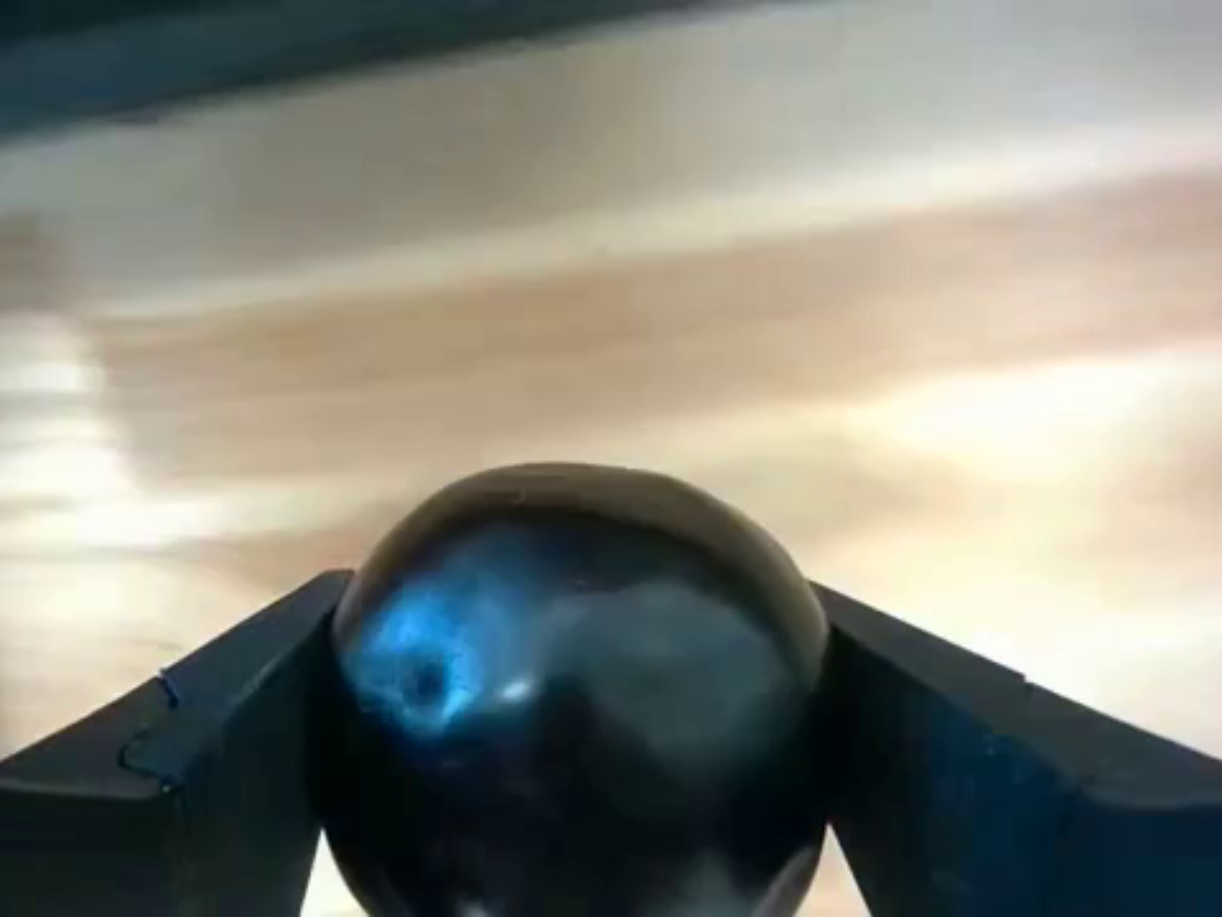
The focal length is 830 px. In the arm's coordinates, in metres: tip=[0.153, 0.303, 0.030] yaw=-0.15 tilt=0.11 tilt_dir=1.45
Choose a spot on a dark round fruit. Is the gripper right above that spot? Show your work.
Dark round fruit: pixel (571, 767)
Spot straight below the gripper: (567, 609)
Offset right in the picture ≈ -0.003 m
Offset up in the picture ≈ 0.002 m
Picture right, in the arm's axes = (cos(yaw), sin(yaw)) = (cos(-0.15), sin(-0.15)) = (0.989, -0.149)
Picture up, in the arm's axes = (-sin(yaw), cos(yaw)) = (0.149, 0.989)
Move = offset right × picture right + offset up × picture up = -0.003 × (0.989, -0.149) + 0.002 × (0.149, 0.989) = (-0.003, 0.002) m
Goal = tip + move = (0.153, 0.303) + (-0.003, 0.002) = (0.150, 0.305) m
Length of the move = √((-0.003)² + 0.002²) = 0.004 m
Lined up (within 0.02 m)? 0.004 < 0.02, so yes
